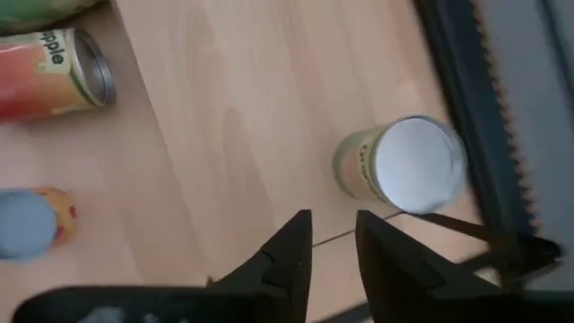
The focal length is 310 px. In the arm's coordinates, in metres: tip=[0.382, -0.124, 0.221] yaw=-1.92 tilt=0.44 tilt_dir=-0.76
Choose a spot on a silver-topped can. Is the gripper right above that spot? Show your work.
Silver-topped can: at (411, 165)
Where the gripper would land: (277, 200)
Offset right in the picture: about 0.081 m
Offset up in the picture: about 0.028 m
Picture right, in the arm's axes = (cos(yaw), sin(yaw)) = (cos(-1.92), sin(-1.92)) = (-0.342, -0.940)
Picture up, in the arm's axes = (-sin(yaw), cos(yaw)) = (0.940, -0.342)
Move = offset right * picture right + offset up * picture up = 0.081 * (-0.342, -0.940) + 0.028 * (0.940, -0.342) = (-0.001, -0.086) m
Target = tip + move = (0.382, -0.124) + (-0.001, -0.086) = (0.381, -0.210) m
Length of the move = sqrt((-0.001)^2 + (-0.086)^2) = 0.086 m
Lined up (within 0.02 m)? 0.086 >= 0.02, so no
